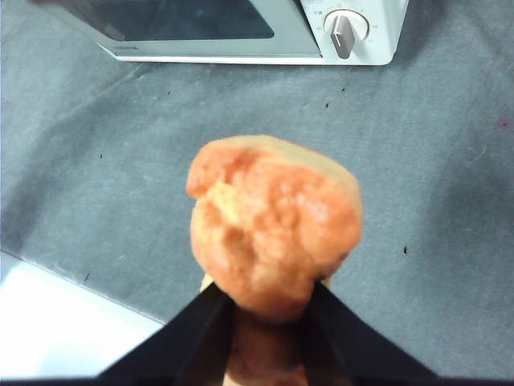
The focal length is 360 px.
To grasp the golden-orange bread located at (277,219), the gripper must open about 5 cm.
